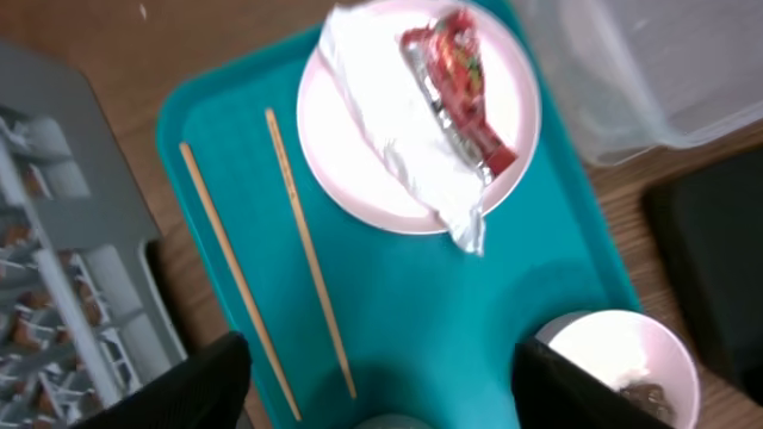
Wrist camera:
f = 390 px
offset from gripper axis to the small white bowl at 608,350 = 0.174m to the right / 0.151m down
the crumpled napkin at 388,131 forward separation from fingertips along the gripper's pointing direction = 0.222m
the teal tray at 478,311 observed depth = 0.320m
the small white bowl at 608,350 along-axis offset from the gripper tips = 0.149m
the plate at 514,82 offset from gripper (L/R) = 0.105m to the right
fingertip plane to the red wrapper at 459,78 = 0.251m
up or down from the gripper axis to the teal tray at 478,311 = down
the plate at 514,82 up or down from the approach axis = up
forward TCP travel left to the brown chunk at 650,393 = 0.131m
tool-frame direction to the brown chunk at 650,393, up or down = down
